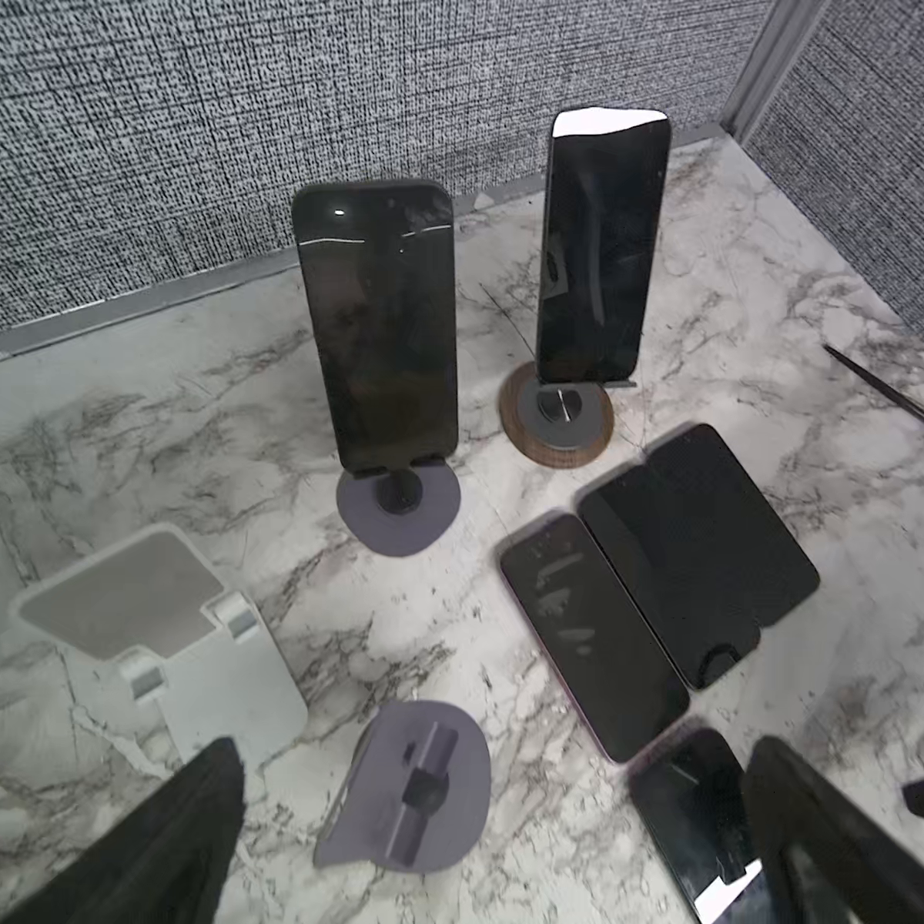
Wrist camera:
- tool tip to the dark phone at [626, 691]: 0.271 m
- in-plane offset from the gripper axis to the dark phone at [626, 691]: right by 0.091 m, down by 0.182 m
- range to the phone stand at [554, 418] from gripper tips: 0.327 m
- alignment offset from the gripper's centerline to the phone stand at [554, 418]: right by 0.054 m, down by 0.057 m
